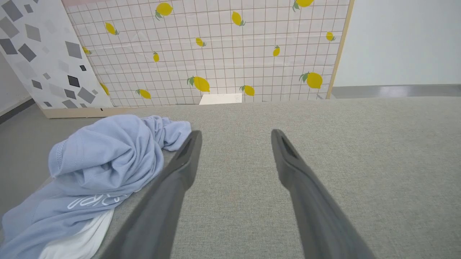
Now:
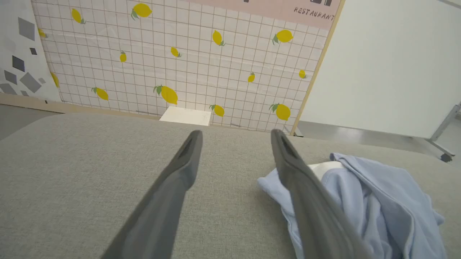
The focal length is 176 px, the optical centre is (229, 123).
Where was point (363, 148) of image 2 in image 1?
[404, 99]
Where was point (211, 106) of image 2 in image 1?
[241, 88]
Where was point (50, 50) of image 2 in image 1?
[95, 64]
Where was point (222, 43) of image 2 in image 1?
[242, 23]
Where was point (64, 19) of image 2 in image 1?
[101, 34]
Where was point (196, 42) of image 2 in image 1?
[218, 28]
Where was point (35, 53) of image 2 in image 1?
[85, 69]
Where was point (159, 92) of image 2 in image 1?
[192, 83]
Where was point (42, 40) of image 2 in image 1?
[88, 57]
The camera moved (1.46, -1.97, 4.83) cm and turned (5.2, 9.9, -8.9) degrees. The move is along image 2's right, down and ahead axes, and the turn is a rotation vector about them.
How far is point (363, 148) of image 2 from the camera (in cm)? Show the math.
Same point in image 1: (404, 99)
Lens distortion: too large to triangulate
Estimated depth: about 43.8 cm
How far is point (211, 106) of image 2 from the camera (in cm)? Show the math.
Same point in image 1: (241, 88)
Lens distortion: small
Corrected for the turn = (241, 88) rotated by (-5.2, -9.9, 8.9) degrees = (215, 104)
Disparity in x = 215 - 211 = 4 px, too small to triangulate
Estimated depth: about 91.1 cm
